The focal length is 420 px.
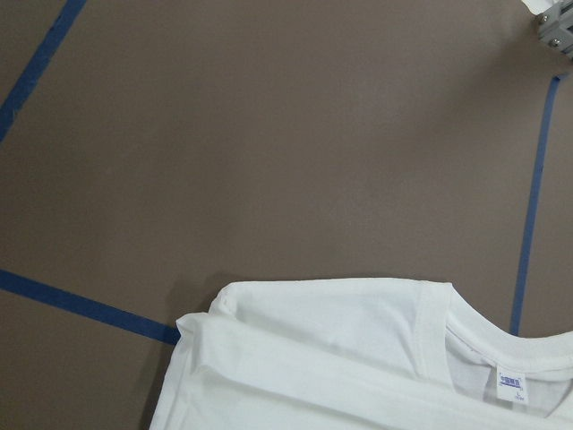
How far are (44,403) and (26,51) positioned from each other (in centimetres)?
20.8

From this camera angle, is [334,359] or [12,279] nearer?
[12,279]

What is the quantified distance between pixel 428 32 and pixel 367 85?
8.9 centimetres

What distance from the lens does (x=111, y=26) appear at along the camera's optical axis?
0.904ft

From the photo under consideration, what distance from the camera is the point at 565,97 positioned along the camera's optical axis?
0.412m

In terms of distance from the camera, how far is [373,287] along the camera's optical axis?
0.301 m

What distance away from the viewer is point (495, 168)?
14.29 inches

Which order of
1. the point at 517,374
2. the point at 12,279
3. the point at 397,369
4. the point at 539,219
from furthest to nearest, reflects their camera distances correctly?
the point at 539,219 → the point at 517,374 → the point at 397,369 → the point at 12,279

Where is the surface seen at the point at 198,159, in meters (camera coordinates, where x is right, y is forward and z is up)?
(-0.059, 0.279, 0.039)

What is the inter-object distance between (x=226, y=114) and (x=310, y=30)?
0.102 metres

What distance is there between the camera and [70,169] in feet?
0.824

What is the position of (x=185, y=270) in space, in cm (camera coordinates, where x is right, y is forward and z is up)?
(-6.4, 26.3, -3.3)

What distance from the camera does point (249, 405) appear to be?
0.257m

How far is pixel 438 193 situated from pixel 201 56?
210 millimetres

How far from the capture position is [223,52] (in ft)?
0.981

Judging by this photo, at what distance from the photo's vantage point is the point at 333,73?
32.6 centimetres

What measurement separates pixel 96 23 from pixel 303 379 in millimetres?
269

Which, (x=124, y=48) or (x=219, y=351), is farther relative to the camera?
(x=124, y=48)

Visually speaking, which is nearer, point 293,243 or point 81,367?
point 81,367

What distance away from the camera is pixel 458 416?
30.4 centimetres

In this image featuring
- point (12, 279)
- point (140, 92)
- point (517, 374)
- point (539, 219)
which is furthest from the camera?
point (539, 219)

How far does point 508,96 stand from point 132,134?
333mm

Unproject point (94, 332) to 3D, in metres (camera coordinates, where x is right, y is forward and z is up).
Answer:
(-0.111, 0.239, -0.066)
